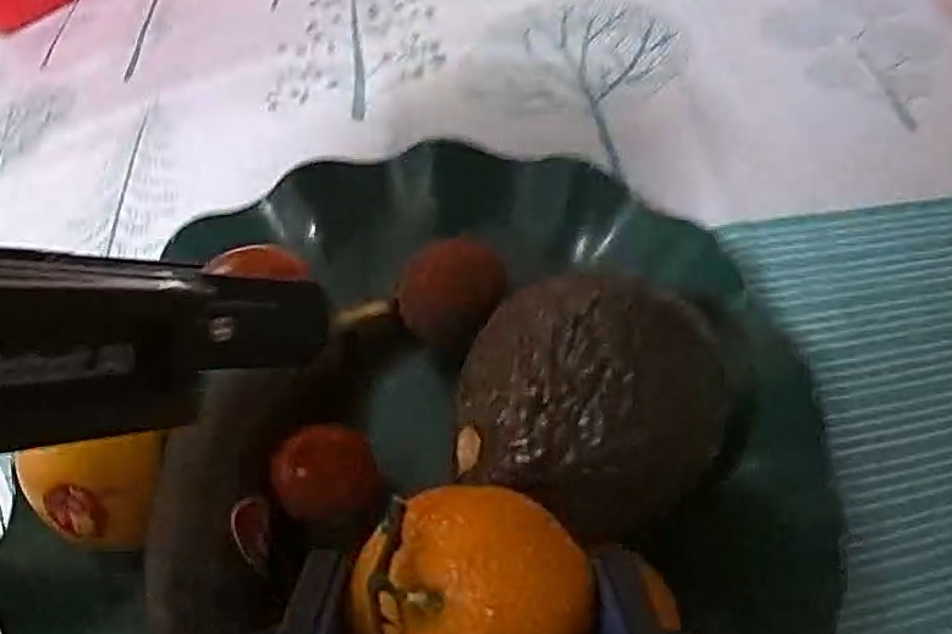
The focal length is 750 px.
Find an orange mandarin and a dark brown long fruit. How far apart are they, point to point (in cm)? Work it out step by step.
Orange mandarin: pixel (466, 606), depth ~ 10.2 cm
Dark brown long fruit: pixel (204, 500), depth ~ 17.5 cm
Gap in the image plane ~ 6.5 cm
Depth gap = 17.5 - 10.2 = 7.3 cm
Distance = sqrt(gap in the image plane**2 + depth gap**2) = sqrt(6.5**2 + 7.3**2) = 9.8 cm
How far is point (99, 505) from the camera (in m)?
0.18
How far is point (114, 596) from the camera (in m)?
0.20
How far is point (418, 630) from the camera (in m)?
0.10
